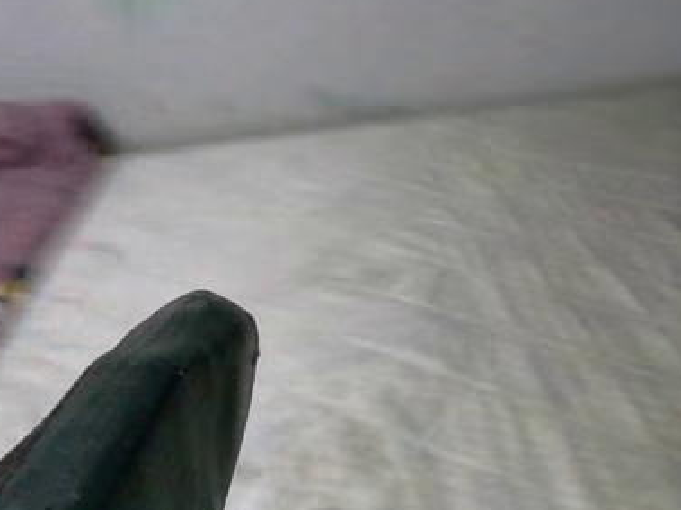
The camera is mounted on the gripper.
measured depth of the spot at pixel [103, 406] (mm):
71
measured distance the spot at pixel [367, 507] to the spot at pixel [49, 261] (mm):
674
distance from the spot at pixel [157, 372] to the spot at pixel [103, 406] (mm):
7
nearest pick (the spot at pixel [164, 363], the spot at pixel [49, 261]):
spot at pixel [164, 363]
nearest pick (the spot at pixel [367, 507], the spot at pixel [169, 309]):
spot at pixel [169, 309]
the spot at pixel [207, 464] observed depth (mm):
86
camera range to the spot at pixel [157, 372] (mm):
77
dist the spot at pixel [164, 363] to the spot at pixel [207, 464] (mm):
16
